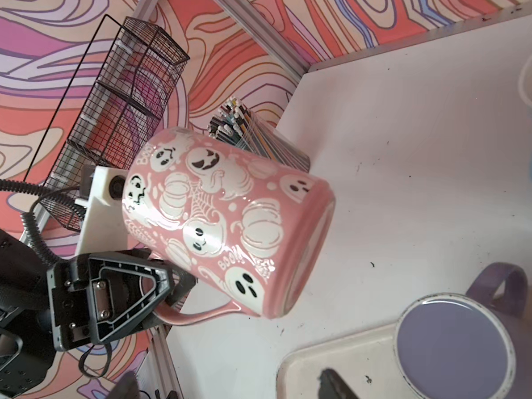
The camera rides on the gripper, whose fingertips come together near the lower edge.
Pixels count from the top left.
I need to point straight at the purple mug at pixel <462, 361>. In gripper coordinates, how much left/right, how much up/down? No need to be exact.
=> Go 16 cm right and 8 cm down.
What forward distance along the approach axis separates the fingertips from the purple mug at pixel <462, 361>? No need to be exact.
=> Approximately 7 cm.
